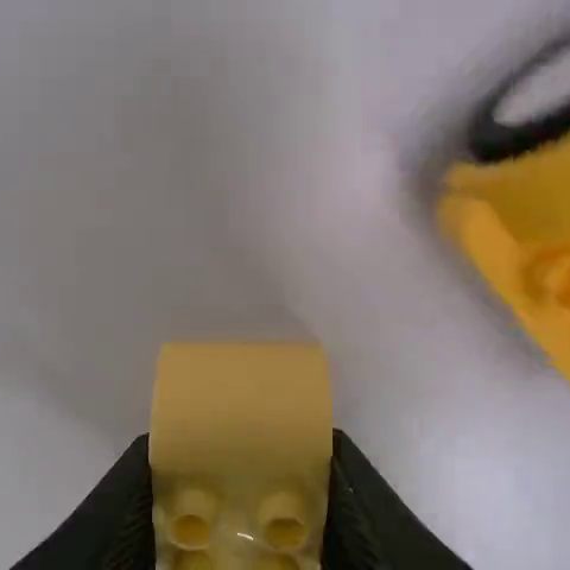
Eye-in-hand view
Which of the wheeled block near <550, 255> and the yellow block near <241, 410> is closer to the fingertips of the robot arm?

yellow block

